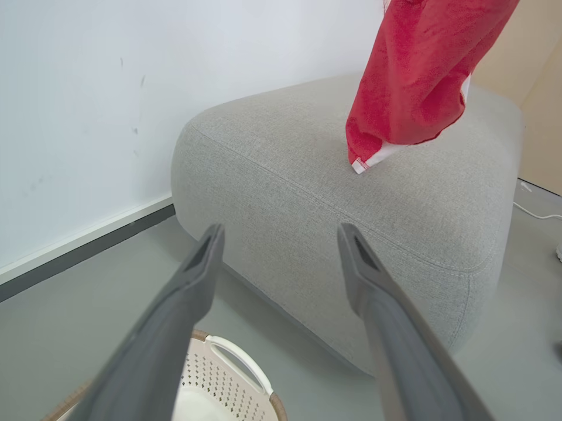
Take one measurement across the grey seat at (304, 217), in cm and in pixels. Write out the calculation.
Actual span ≈ 55.0 cm
Edge pixels: (175, 205), (506, 237)
Apparent span = √((506 − 175)² + (237 − 205)²) = 333 px
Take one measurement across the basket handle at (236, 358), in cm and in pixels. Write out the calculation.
Actual span ≈ 10.7 cm
Edge pixels: (208, 336), (271, 386)
Apparent span = √((271 − 208)² + (386 − 336)²) = 80 px
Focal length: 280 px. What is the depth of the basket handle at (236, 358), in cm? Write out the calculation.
Depth = focal length × actual span ÷ apparent span = 280 × 10.7 ÷ 80 = 37.5 cm
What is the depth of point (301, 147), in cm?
43.1
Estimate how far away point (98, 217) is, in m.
0.589
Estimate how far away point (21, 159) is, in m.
0.433
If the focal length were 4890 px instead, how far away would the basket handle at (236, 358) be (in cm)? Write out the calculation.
Depth = focal length × actual span ÷ apparent span = 4890 × 10.7 ÷ 80 = 654.0 cm
